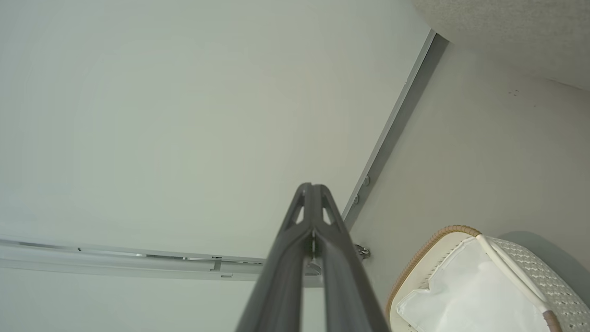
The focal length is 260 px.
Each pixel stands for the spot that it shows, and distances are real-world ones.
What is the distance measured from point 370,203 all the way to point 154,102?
0.730 meters

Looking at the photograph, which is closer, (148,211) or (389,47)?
(389,47)

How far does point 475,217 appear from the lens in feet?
1.675

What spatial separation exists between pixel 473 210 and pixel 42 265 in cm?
111.3

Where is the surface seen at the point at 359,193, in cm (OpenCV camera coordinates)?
(24.9, 10.6, 97.6)

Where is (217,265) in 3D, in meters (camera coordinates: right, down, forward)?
(-0.276, 0.357, 0.920)

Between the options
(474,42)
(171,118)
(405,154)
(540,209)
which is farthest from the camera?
(405,154)

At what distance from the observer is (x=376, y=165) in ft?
2.925

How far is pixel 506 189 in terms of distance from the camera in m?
0.460

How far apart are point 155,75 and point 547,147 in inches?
32.05

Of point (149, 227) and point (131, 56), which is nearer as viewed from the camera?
point (131, 56)

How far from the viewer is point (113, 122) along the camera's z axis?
26.13 inches

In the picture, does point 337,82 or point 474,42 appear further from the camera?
point 337,82

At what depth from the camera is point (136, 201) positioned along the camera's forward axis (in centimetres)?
79.9

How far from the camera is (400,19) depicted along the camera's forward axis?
613mm

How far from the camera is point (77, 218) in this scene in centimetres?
79.9

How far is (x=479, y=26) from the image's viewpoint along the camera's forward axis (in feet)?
0.860

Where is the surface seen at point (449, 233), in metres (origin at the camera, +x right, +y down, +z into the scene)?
(0.251, 0.110, 0.403)

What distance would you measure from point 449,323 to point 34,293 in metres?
0.978

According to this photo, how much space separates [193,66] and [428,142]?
2.067 feet

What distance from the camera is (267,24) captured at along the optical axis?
1.958 ft

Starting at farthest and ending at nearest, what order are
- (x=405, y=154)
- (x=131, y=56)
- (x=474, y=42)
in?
(x=405, y=154) > (x=131, y=56) > (x=474, y=42)

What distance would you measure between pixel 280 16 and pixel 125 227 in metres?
0.799
